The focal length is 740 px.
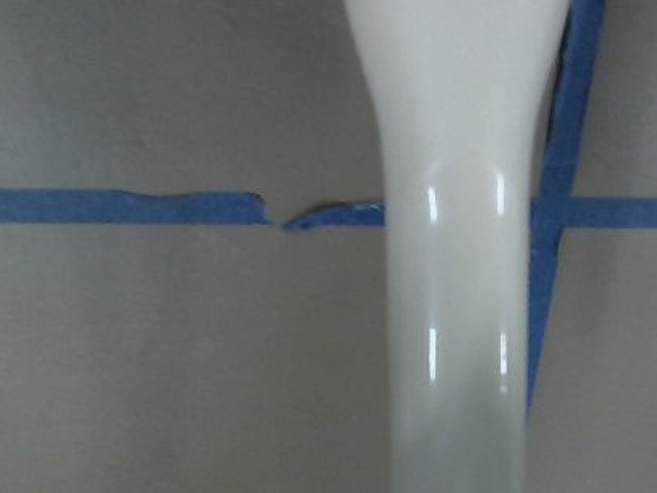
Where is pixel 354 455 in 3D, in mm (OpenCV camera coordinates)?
(9, 72, 254)

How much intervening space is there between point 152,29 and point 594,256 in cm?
14.0

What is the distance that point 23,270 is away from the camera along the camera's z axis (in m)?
0.216

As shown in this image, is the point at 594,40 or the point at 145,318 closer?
the point at 594,40

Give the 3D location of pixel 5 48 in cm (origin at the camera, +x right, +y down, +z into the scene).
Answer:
(-7.8, -4.8, 18.9)

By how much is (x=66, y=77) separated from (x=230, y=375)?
100mm

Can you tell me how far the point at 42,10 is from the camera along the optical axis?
0.185 meters

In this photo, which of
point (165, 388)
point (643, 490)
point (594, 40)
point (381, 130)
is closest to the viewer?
point (381, 130)

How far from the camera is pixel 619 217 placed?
215 mm

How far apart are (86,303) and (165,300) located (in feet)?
0.073

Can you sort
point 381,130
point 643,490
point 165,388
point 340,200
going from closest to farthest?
point 381,130 < point 340,200 < point 165,388 < point 643,490

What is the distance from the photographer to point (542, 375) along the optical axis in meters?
0.241

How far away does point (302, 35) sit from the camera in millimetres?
189

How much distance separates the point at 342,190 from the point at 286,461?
0.102 metres

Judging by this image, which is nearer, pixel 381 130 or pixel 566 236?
pixel 381 130

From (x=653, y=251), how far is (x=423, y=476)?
0.432 ft

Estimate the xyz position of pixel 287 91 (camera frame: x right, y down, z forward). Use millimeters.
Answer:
(-10, -40, 196)

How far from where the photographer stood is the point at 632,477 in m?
0.266

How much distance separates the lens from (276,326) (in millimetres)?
228

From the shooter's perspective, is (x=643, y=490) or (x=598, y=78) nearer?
(x=598, y=78)

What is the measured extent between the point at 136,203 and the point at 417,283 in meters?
0.107

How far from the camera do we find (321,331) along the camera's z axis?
230mm

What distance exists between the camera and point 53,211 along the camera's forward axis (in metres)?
0.208
